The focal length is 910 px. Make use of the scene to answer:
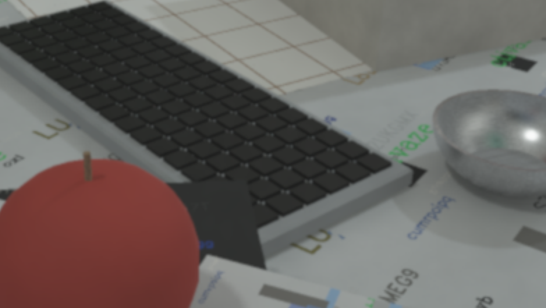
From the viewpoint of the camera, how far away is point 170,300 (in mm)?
295

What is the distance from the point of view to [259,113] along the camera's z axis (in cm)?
62.6

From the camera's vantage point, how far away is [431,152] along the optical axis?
0.627m

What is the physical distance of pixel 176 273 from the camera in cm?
29.5

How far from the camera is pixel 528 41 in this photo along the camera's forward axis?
79.3 centimetres

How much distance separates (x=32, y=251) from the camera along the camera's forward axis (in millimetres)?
282

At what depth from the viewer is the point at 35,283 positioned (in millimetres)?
280
